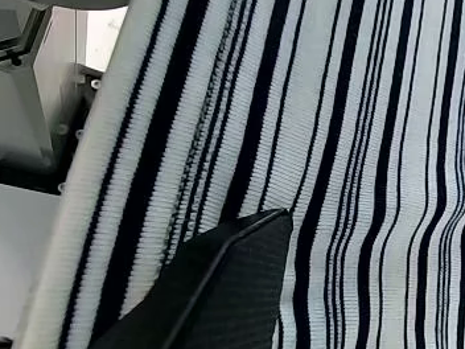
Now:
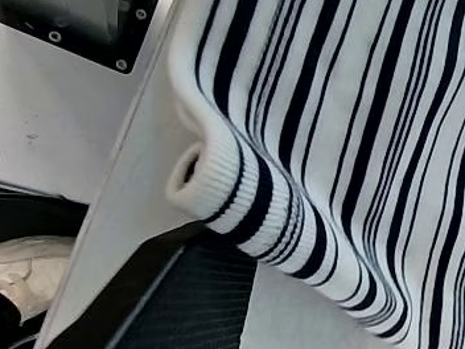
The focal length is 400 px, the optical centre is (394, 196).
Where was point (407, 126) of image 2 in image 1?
[342, 269]
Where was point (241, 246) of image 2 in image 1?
on the gripper
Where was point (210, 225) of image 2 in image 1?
on the gripper
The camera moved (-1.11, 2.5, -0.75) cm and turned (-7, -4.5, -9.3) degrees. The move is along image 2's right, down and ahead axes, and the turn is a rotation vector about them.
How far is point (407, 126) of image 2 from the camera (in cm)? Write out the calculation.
In image 1: (342, 269)
Lens distortion: small
Without the rotation = (342, 269) rotated by (7, 4.5, 9.3) degrees = (367, 213)
Parallax in y = 213 - 126 = 87 px
Pixels from centre = 213 - 196 = 17 px
Depth = (focal length * move down - pixels from centre * move ahead) / parallax = (400 * 2.5 - 17 * (-0.75)) / 87 = (1000 - (-12.75)) / 87 = 1012.75 / 87 = 11.6 cm
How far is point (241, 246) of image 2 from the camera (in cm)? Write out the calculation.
In image 1: it moves with the camera, so can't triangulate
Depth by eye: about 7.4 cm
